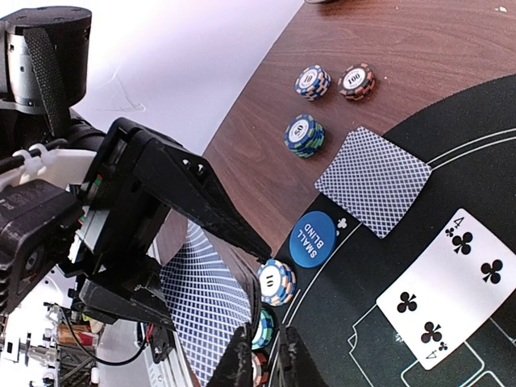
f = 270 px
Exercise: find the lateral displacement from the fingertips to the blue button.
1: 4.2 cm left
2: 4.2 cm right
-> 2
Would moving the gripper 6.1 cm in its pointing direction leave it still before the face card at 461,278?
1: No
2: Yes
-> 1
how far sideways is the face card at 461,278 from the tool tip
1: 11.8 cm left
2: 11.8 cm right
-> 2
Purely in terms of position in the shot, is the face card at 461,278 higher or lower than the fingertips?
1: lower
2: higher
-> 2
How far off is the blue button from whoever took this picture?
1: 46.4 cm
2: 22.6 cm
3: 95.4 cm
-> 2
